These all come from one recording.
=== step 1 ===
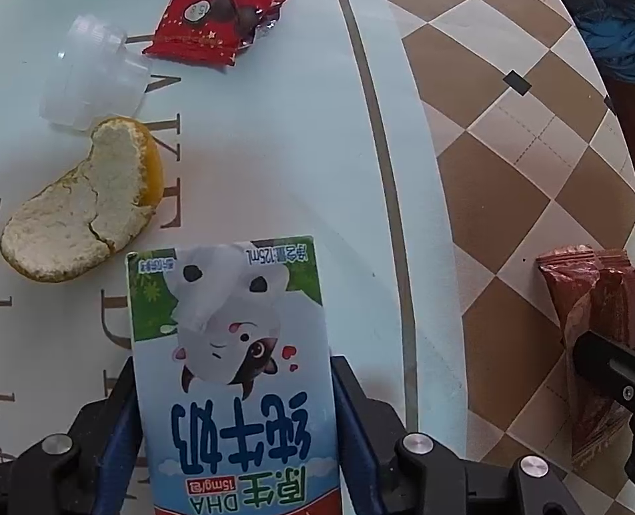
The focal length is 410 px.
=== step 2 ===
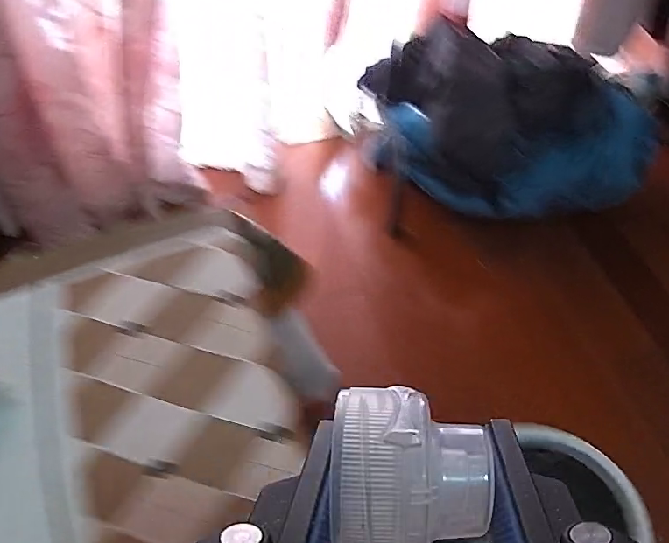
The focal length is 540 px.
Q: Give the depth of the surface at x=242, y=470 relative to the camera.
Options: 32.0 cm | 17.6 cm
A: 32.0 cm
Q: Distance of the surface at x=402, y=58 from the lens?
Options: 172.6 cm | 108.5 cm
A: 108.5 cm
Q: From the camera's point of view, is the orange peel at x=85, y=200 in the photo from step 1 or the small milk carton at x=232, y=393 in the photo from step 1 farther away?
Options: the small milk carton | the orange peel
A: the orange peel
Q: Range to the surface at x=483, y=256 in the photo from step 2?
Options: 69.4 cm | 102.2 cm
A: 102.2 cm
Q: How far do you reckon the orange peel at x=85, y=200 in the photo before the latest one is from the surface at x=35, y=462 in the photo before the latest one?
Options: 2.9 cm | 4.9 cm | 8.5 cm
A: 8.5 cm
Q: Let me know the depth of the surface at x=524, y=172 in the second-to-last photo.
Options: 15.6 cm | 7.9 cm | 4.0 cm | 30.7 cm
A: 15.6 cm
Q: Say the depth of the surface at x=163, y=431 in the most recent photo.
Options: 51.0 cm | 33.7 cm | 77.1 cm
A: 33.7 cm
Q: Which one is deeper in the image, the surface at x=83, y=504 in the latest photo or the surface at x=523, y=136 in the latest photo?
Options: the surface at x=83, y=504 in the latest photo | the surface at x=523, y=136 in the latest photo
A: the surface at x=523, y=136 in the latest photo
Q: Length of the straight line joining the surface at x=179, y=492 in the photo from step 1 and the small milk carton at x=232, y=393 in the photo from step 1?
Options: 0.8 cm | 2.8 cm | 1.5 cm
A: 2.8 cm
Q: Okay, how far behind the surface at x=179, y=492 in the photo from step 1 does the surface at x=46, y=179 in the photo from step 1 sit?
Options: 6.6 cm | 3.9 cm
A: 3.9 cm
